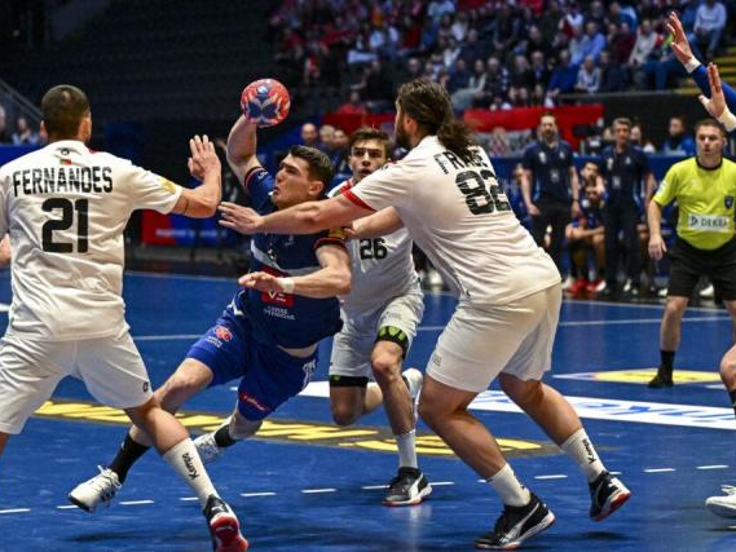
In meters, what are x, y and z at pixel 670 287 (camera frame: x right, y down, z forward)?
(2.43, 0.09, 14.16)

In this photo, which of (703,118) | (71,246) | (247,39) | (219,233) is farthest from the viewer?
(247,39)

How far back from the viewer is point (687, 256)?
46.9 ft

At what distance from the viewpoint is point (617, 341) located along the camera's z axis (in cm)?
1771

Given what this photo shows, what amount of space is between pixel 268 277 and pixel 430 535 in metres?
1.48

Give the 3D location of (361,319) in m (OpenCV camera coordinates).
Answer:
(-0.04, 0.25, 9.88)

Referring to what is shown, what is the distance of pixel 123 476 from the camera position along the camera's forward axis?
865 cm

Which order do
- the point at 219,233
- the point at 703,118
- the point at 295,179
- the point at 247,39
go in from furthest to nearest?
the point at 247,39 > the point at 219,233 > the point at 703,118 > the point at 295,179

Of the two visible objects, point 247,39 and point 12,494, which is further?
point 247,39

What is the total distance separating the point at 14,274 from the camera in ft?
24.6

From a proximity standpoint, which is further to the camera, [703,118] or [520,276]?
[703,118]

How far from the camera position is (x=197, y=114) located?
39.5 metres

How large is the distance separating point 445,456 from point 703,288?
13.4 metres

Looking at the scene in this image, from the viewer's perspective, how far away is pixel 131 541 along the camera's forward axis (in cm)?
798

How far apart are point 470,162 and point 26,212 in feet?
6.63

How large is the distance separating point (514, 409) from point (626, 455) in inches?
86.1

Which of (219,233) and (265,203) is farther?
(219,233)

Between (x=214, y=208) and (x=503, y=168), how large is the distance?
62.6ft

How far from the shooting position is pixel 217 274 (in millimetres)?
28543

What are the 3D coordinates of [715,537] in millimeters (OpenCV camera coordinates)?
(1600, 1202, 8104)

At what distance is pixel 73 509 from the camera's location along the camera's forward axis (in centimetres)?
874

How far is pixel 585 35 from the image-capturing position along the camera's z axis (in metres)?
31.9

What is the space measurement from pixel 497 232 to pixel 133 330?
1145 centimetres
